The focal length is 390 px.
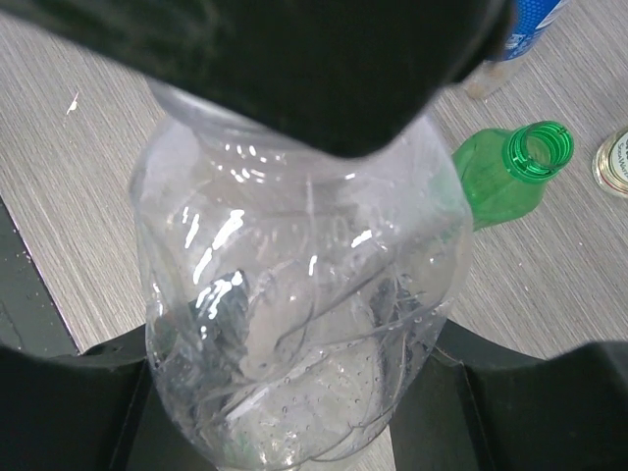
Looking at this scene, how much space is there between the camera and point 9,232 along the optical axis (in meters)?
0.35

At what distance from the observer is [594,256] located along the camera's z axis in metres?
0.34

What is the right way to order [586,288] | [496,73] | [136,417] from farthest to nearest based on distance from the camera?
[496,73]
[586,288]
[136,417]

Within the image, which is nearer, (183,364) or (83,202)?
(183,364)

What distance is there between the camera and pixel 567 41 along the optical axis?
35.8cm

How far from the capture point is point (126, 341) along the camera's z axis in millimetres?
80

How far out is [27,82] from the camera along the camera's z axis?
36.6cm

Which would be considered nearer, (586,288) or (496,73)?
(586,288)

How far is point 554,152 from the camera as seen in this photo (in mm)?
193

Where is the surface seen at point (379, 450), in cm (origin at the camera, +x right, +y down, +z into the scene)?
(5.4, 18.4, 32.6)

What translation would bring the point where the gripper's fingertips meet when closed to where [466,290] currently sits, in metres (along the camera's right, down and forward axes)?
(0.136, 0.031, 0.188)

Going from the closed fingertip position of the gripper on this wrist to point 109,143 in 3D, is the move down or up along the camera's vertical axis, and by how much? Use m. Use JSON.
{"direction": "up", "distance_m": 0.104}

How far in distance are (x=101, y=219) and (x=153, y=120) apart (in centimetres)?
10.4

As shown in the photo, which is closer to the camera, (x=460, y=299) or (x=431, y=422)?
(x=431, y=422)

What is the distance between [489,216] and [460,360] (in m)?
0.20

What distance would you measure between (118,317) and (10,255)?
0.12 meters

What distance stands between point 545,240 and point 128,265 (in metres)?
0.38

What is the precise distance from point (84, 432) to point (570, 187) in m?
0.40

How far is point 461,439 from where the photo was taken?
62 millimetres

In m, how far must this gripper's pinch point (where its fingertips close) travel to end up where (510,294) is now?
0.26

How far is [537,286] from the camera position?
0.34m

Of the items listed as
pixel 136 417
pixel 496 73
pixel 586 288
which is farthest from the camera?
pixel 496 73

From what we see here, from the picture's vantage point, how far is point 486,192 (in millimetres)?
228

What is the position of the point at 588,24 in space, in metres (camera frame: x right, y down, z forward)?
(0.258, -0.199, 0.360)

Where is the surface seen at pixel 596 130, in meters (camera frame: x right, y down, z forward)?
(0.258, -0.096, 0.349)

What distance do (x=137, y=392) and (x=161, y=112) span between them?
351 mm

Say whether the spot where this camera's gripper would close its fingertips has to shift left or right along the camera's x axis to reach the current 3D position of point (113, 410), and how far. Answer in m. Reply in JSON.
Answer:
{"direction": "left", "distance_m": 0.027}
